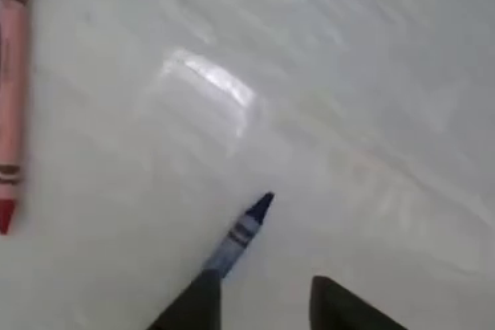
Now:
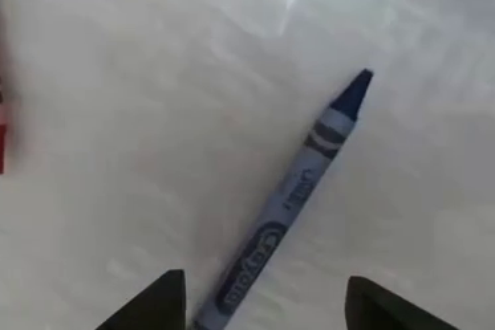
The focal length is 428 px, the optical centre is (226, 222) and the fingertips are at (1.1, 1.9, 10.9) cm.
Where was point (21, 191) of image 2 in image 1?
[17, 251]
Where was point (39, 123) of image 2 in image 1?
[42, 203]
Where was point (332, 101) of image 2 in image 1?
[248, 210]
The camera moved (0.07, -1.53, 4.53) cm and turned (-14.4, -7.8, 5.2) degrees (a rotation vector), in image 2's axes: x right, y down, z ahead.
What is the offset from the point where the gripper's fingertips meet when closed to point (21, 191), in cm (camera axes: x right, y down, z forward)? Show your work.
Match in image 1: (17, 251)
Lens distortion: small
Without the rotation = (17, 251) rotated by (14.4, 7.8, -5.2) degrees = (82, 159)
Parallax in x = 82 - 21 = 61 px
Pixels from centre = 82 - 226 = -144 px
Depth = (focal length · move right - pixels from centre · move ahead) / parallax = (428 · 0.07 - (-144) · 4.53) / 61 = (29.96 - (-652.32)) / 61 = 682.28 / 61 = 11.2 cm
Right of the camera = (x - centre x) · depth / focal length = (21 - 226) · 11.2 / 428 = -5.4 cm
Down from the camera = (y - centre y) · depth / focal length = (191 - 222) · 11.2 / 428 = -0.8 cm
From the fingertips = (right, down, depth) - fingertips = (-5.4, -0.8, 11.2) - (1.1, 1.9, 10.9) = (-6.5, -2.7, 0.3) cm
Between the fingers? no
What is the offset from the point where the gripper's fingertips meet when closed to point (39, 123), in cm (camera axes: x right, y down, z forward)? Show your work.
Match in image 1: (42, 203)
Lens distortion: small
Without the rotation = (42, 203) rotated by (14.4, 7.8, -5.2) degrees = (96, 110)
Parallax in x = 96 - 39 = 57 px
Pixels from centre = 96 - 226 = -130 px
Depth = (focal length · move right - pixels from centre · move ahead) / parallax = (428 · 0.07 - (-130) · 4.53) / 57 = (29.96 - (-588.9)) / 57 = 618.86 / 57 = 10.9 cm
Right of the camera = (x - centre x) · depth / focal length = (39 - 226) · 10.9 / 428 = -4.8 cm
Down from the camera = (y - centre y) · depth / focal length = (123 - 222) · 10.9 / 428 = -2.5 cm
From the fingertips = (right, down, depth) - fingertips = (-4.8, -2.5, 10.9) - (1.1, 1.9, 10.9) = (-5.9, -4.4, 0.0) cm
Between the fingers? no
